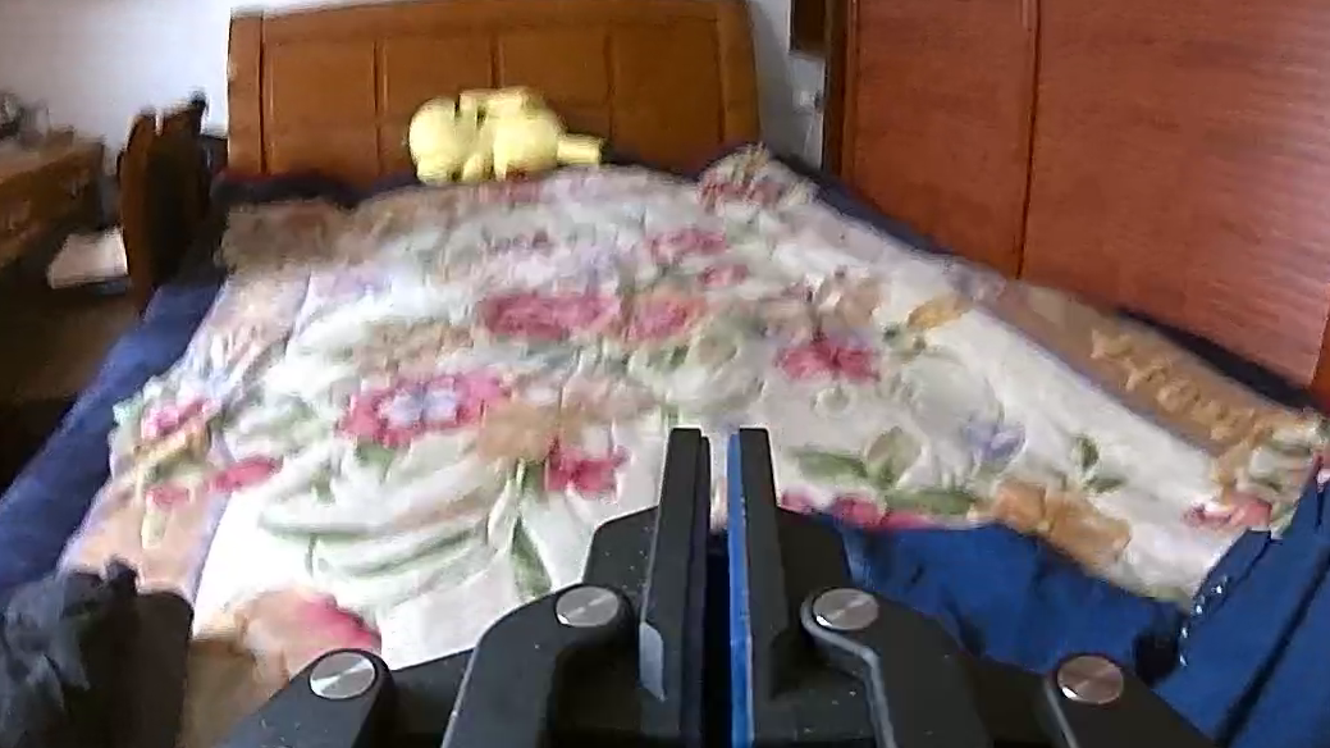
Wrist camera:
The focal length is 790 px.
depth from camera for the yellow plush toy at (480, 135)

~1.74 meters.

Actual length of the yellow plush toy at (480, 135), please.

~0.36 meters.

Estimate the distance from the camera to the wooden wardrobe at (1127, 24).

~1.02 meters.

